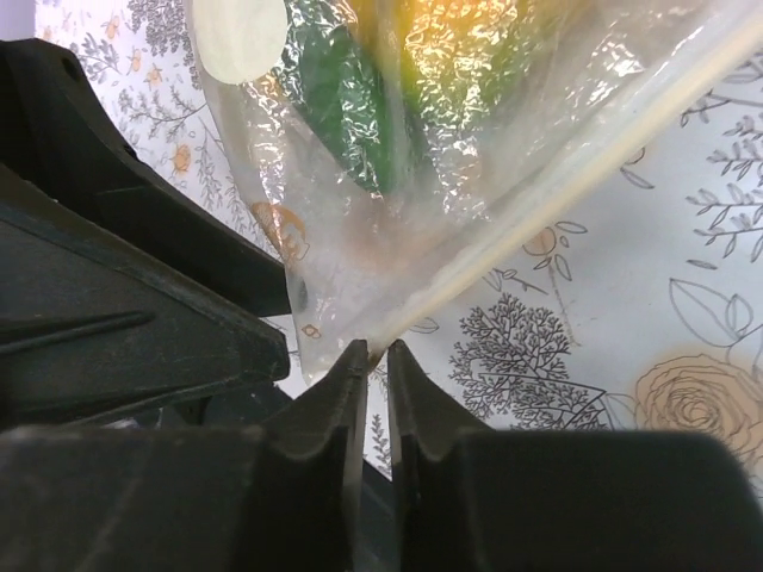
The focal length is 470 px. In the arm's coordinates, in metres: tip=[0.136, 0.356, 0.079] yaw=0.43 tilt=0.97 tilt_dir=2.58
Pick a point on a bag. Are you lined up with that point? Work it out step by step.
Bag: at (407, 137)
Where the gripper would land if it went straight down: (472, 323)
Error right in the picture ≈ 0.010 m, ignoring height (the point only appears left of the landing spot because of the viewpoint)
Error up in the picture ≈ 0.065 m
Picture right, in the arm's axes = (cos(yaw), sin(yaw)) = (cos(0.43), sin(0.43)) = (0.909, 0.417)
Picture up, in the arm's axes = (-sin(yaw), cos(yaw)) = (-0.417, 0.909)
Move = error right * picture right + error up * picture up = 0.010 * (0.909, 0.417) + 0.065 * (-0.417, 0.909) = (-0.018, 0.063) m
Goal = tip + move = (0.136, 0.356) + (-0.018, 0.063) = (0.118, 0.419) m
Distance to move = sqrt((-0.018)^2 + 0.063^2) = 0.066 m
Lined up (within 0.02 m)? 0.066 >= 0.02, so no
